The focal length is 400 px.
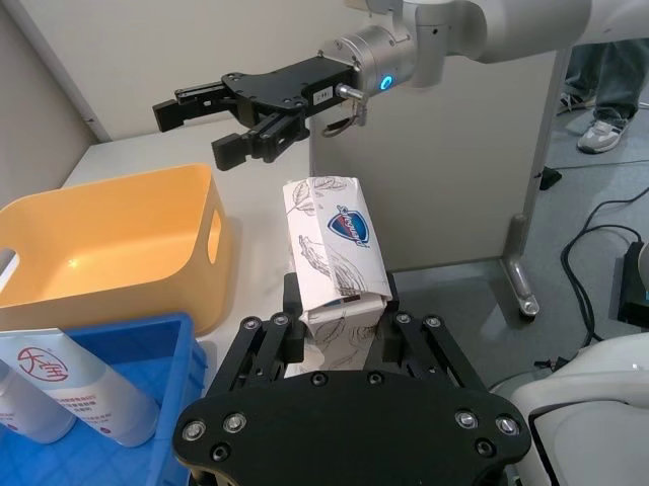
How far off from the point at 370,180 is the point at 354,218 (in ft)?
2.789

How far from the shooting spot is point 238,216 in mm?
629

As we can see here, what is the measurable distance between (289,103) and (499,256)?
1.117 metres

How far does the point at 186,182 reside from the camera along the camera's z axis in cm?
49.8

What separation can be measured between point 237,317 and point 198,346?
69 mm

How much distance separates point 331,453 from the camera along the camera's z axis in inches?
3.92

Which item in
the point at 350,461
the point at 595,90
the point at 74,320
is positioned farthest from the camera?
the point at 595,90

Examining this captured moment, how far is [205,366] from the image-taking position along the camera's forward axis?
1.411 ft

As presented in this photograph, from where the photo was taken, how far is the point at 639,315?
1.153m

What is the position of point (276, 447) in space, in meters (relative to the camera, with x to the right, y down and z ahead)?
(-0.012, 0.052, 0.101)

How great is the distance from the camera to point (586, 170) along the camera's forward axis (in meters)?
1.722

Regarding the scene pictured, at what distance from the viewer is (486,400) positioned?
0.370ft

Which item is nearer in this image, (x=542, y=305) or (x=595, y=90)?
(x=542, y=305)

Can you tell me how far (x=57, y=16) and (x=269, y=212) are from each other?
0.529 meters

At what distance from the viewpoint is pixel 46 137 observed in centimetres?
74.5

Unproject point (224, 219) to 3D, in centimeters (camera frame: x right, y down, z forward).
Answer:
(-13.8, -3.4, 55.4)

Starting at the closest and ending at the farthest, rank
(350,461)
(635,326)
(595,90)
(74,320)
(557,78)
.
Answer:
(350,461) → (74,320) → (557,78) → (635,326) → (595,90)

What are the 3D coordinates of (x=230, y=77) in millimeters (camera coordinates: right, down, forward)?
(-73, -130, 309)

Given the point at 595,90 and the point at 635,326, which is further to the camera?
the point at 595,90

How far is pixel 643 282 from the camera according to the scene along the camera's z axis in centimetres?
118.8

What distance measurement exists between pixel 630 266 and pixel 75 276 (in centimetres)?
151.4

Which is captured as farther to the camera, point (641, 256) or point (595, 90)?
point (595, 90)

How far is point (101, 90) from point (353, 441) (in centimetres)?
90.6
